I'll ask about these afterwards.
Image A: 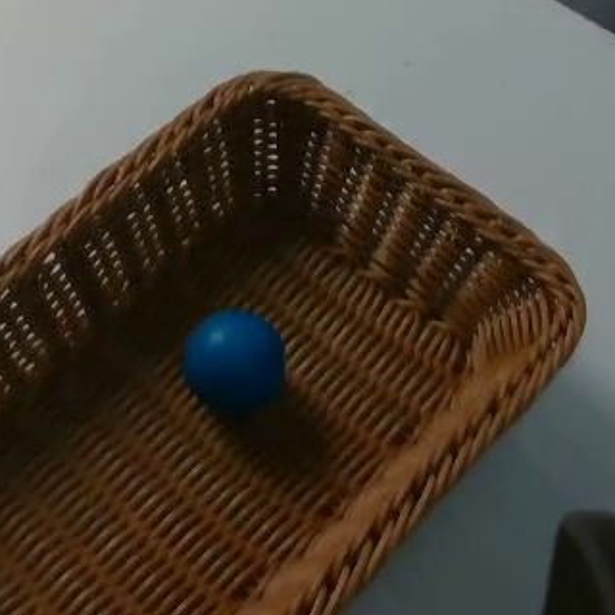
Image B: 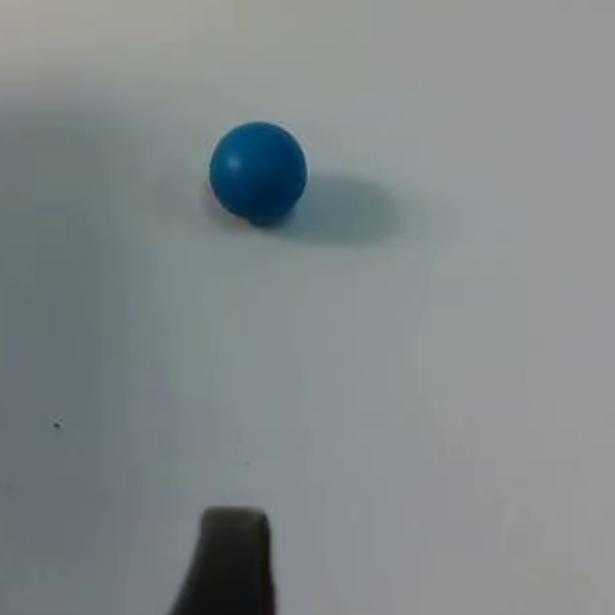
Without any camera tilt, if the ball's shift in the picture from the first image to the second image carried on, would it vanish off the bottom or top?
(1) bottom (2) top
2
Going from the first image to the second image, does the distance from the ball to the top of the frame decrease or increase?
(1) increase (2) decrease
2
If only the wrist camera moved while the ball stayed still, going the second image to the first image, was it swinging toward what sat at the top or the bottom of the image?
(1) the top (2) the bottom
1
